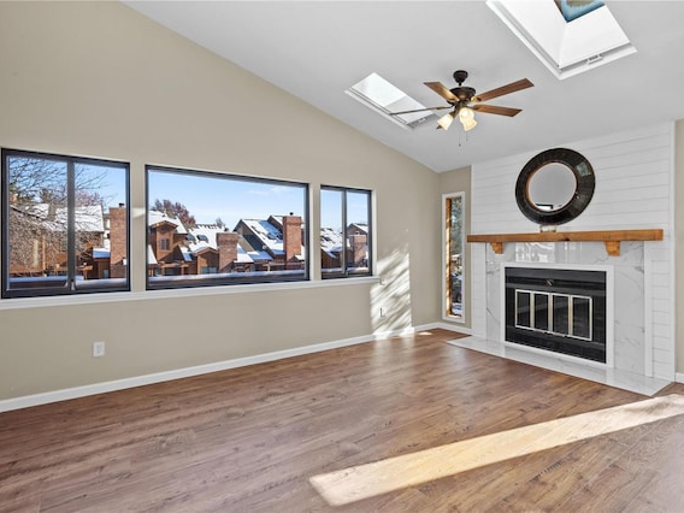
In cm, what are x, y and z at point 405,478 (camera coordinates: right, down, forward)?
(37, 130, 222)

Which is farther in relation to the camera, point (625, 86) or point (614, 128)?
point (614, 128)

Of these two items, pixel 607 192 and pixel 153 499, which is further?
pixel 607 192

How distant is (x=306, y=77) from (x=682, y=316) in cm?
455

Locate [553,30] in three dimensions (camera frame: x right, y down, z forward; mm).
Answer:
(1805, -1926, 3208)

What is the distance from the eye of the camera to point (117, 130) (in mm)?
3653

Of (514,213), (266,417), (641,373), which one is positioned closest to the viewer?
(266,417)

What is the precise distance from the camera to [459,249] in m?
5.97

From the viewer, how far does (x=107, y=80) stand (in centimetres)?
359

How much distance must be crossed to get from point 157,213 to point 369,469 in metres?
3.17

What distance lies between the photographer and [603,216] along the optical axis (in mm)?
4138

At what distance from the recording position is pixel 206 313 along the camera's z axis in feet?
13.5

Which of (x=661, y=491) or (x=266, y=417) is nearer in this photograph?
(x=661, y=491)

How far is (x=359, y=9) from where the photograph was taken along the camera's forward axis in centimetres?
314

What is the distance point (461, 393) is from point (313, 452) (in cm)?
160

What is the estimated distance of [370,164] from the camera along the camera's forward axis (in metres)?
5.39

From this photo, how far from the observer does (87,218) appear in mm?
3594

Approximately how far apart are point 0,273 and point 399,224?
177 inches

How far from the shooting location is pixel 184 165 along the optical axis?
402 cm

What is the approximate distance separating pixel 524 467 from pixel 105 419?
3.07m

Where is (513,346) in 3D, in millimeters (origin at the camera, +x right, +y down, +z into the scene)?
(2265, 1183, 4965)

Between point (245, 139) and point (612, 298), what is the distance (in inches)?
175

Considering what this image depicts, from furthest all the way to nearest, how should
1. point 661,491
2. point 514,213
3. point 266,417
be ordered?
1. point 514,213
2. point 266,417
3. point 661,491
